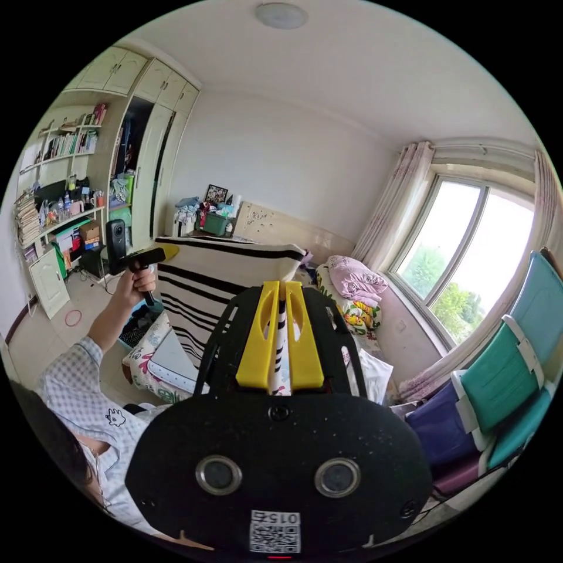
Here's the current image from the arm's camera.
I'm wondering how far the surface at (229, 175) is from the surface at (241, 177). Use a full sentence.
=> As the crow flies, the surface at (241, 177) to the surface at (229, 175) is 0.27m.
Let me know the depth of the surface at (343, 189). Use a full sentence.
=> The estimated depth of the surface at (343, 189) from the camera is 2.62m.
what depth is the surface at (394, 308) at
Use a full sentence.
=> The range from the camera to the surface at (394, 308) is 1.80m.
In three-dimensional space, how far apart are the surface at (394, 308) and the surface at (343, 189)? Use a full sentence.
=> A string stretched from the surface at (394, 308) to the surface at (343, 189) would measure 2.23m.
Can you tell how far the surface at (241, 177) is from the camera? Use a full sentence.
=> Along the camera's viewing axis, the surface at (241, 177) is 2.62m out.
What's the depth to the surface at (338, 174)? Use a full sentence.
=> The depth of the surface at (338, 174) is 2.48m.
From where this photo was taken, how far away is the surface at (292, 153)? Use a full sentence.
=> Measured from the camera, the surface at (292, 153) is 2.36m away.
